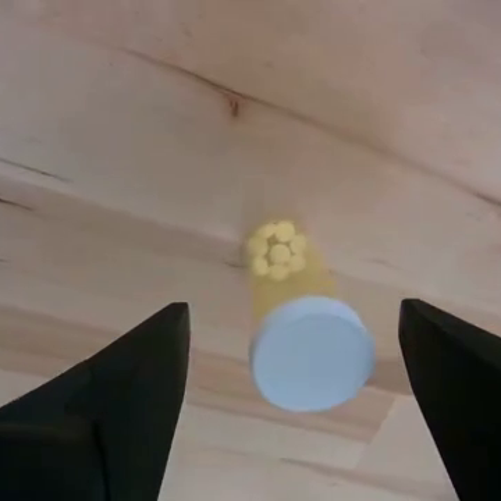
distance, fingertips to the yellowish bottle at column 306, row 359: 17 mm
